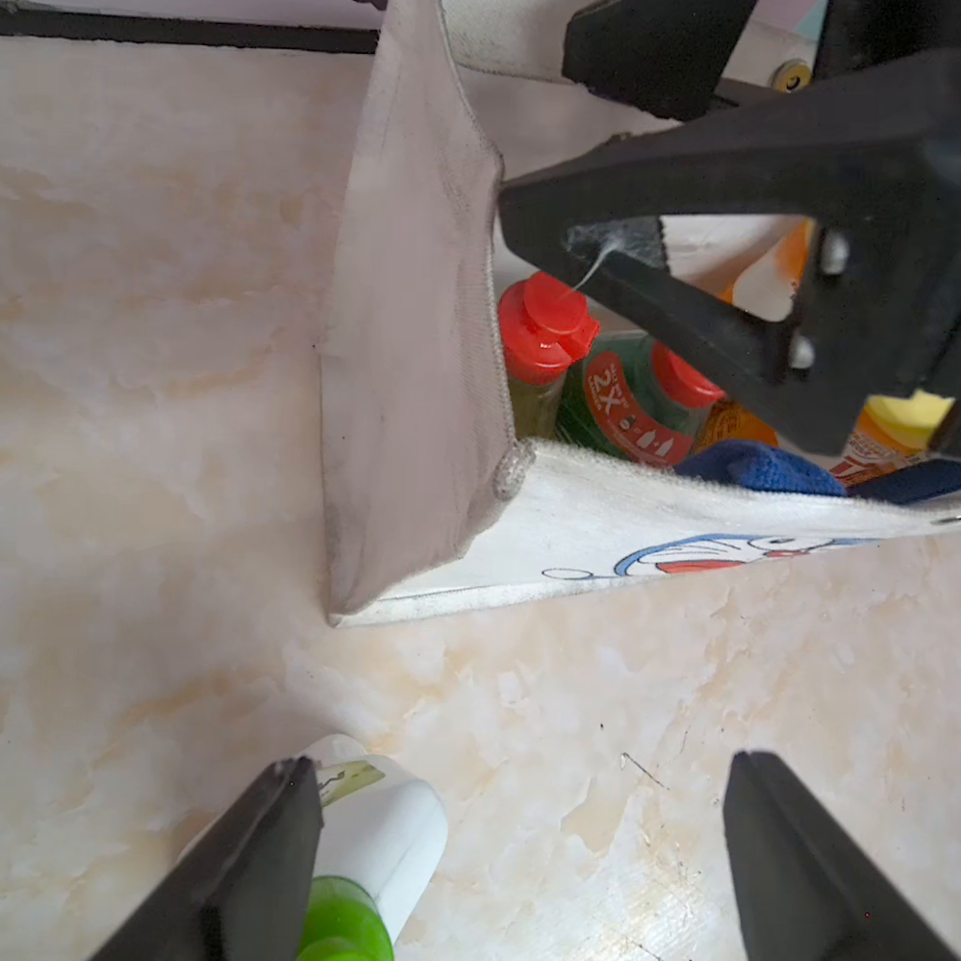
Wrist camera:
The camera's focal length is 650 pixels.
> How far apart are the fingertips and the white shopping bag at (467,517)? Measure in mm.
The white shopping bag at (467,517) is 75 mm away.
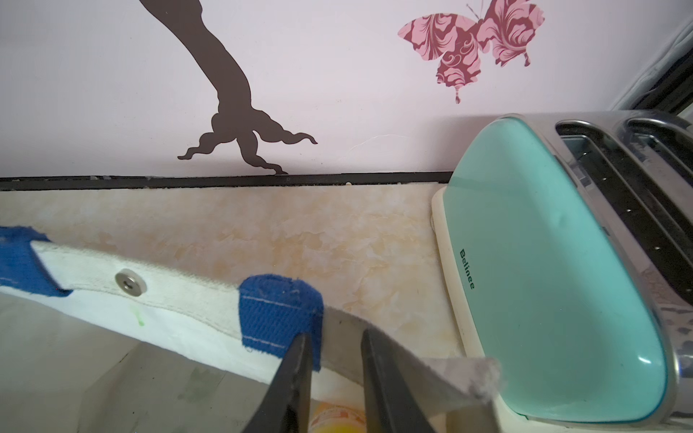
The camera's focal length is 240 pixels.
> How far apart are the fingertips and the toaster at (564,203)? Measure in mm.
The toaster at (564,203) is 191 mm away.
